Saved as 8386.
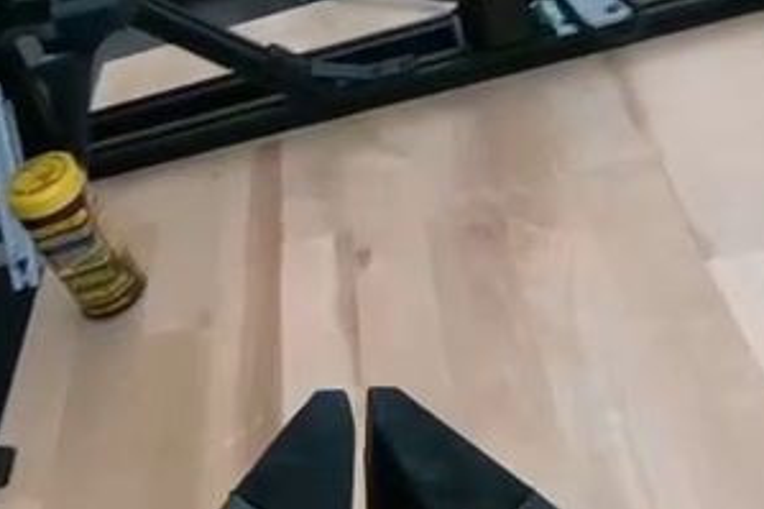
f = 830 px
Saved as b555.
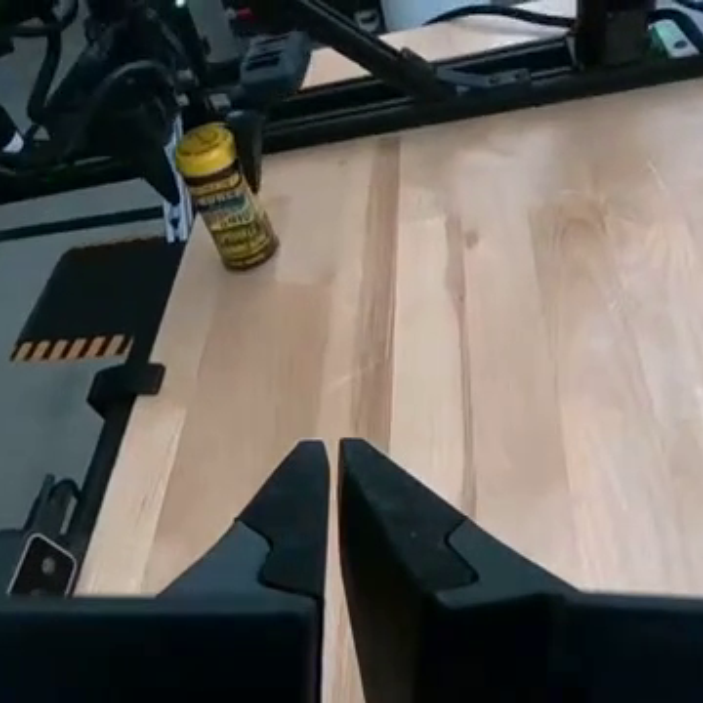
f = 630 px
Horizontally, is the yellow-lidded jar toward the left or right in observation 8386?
left

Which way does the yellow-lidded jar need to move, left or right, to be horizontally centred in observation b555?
right

